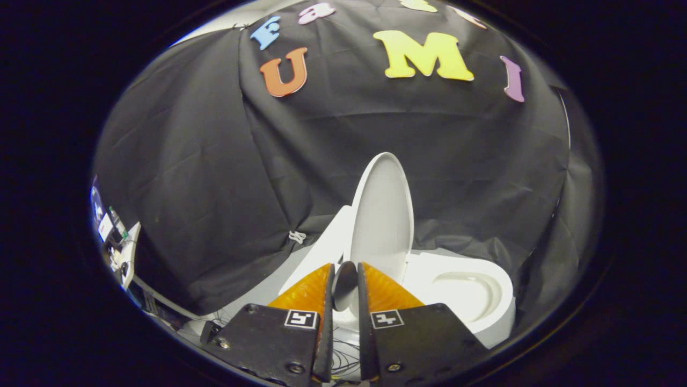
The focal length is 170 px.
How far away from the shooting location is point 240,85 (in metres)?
0.742

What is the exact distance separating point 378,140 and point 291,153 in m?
0.563

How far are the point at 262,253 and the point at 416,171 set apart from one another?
3.869ft

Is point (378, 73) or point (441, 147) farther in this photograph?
point (441, 147)

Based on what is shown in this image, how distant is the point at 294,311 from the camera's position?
0.216ft

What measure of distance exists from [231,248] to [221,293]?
0.445 meters

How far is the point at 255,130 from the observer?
94.1 centimetres

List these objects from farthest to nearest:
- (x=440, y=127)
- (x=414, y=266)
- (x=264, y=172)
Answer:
(x=264, y=172) → (x=440, y=127) → (x=414, y=266)

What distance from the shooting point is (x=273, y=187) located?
1101mm

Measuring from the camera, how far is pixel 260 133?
0.958m

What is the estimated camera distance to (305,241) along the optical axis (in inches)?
46.16

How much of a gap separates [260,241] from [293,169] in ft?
2.053

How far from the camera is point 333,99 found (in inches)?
30.29

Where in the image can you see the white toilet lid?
[382, 215]

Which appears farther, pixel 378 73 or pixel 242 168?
pixel 242 168

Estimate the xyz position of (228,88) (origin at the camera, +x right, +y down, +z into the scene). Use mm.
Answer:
(-783, -806, 677)

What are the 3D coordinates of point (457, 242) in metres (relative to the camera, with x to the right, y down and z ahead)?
(0.778, 0.380, 1.020)

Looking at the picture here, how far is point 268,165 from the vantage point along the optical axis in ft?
3.456

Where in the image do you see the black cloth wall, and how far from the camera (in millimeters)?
(214, 177), 815 millimeters
